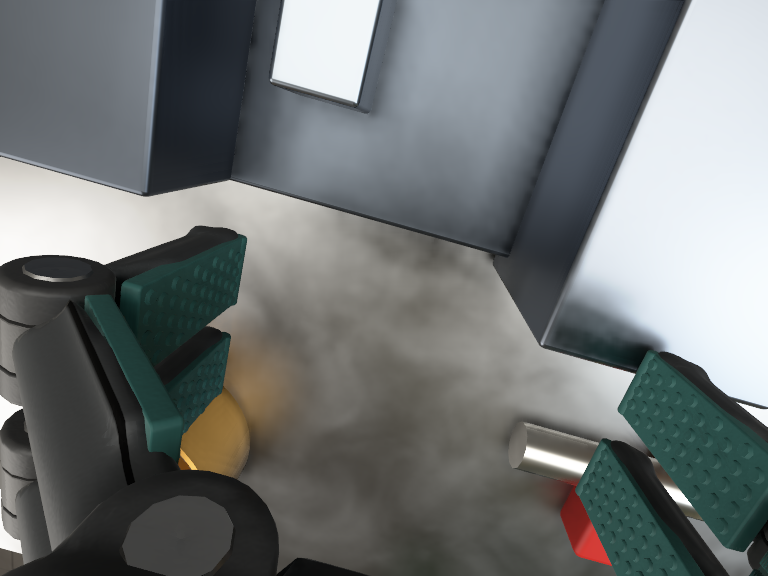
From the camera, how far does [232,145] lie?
0.174 meters

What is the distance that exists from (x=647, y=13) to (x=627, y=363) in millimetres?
94

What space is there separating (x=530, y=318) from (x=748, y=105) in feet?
0.244

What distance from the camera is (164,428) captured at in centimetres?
4.8

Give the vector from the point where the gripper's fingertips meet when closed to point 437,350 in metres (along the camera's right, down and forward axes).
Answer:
(0.017, 0.008, 0.101)

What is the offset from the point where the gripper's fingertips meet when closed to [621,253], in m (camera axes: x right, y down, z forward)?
(0.052, -0.033, -0.011)

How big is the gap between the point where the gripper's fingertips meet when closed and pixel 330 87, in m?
0.091

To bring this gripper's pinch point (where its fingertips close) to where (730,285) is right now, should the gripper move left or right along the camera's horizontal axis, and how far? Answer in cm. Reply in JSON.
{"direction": "right", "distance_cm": 8.1}

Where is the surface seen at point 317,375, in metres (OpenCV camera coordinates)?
(-0.036, 0.048, 0.238)

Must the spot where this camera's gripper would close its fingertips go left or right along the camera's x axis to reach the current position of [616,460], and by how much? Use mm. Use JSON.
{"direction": "right", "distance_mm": 52}

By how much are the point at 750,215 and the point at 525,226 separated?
0.072 meters

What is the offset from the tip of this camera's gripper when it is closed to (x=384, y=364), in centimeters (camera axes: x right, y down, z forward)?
(-1.1, 1.7, 10.6)

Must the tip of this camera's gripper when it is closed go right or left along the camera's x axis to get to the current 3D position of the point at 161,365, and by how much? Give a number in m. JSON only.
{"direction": "left", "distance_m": 0.064}

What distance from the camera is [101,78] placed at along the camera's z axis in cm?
11.7

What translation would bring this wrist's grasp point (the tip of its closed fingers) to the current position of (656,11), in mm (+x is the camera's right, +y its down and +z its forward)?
(58, -94, -16)

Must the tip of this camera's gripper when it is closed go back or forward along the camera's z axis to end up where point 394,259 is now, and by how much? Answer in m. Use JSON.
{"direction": "forward", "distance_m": 0.087}

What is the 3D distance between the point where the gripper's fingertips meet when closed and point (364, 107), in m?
0.091

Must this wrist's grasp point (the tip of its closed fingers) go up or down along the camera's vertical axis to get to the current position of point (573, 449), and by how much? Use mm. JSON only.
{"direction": "down", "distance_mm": 57}

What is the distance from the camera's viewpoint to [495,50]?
0.160 metres

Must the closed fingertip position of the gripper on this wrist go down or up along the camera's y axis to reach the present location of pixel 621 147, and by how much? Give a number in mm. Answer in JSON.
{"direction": "up", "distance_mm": 59}
